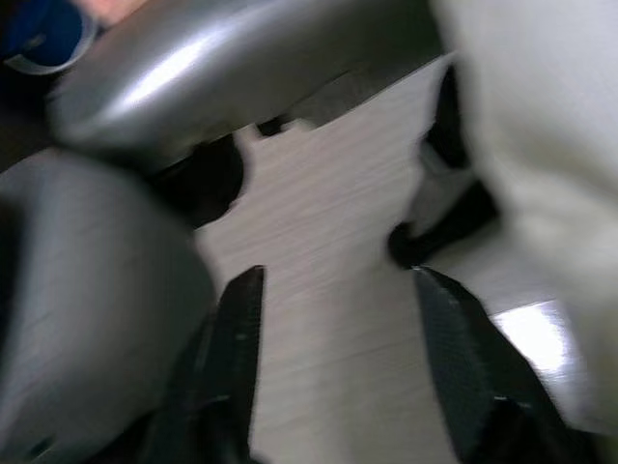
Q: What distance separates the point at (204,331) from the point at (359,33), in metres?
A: 0.101 metres.
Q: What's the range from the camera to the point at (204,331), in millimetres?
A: 79 millimetres.
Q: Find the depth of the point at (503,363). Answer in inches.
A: 2.9 inches.
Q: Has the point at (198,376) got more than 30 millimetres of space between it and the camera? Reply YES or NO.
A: YES.
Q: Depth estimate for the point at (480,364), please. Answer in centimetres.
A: 7.7 centimetres.
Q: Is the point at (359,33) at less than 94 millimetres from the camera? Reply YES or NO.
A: NO.
